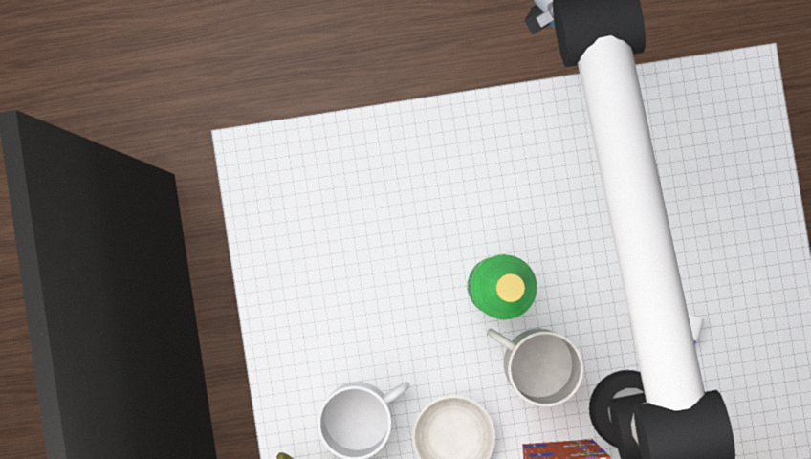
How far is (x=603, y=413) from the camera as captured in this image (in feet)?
5.869

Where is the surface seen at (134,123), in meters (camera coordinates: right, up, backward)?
(-0.470, 0.183, -2.452)

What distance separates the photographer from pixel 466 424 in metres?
1.822

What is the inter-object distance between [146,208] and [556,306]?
67.9 cm

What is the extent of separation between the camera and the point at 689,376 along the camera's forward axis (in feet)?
4.599

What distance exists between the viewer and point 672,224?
1.830m

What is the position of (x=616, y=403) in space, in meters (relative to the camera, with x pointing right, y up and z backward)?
(0.240, -0.198, -1.609)

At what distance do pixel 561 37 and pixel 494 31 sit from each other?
0.960 metres

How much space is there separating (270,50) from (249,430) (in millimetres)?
659

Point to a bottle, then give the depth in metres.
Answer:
(502, 286), 1.530 metres

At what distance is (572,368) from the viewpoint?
181.6 cm

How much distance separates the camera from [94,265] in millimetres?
1743

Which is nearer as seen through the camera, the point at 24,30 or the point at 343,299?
the point at 343,299

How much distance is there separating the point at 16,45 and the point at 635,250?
1.415m

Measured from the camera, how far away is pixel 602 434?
178.9cm

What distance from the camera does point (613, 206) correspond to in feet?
4.757

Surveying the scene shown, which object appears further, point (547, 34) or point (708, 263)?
point (547, 34)

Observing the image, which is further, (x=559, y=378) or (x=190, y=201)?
(x=190, y=201)
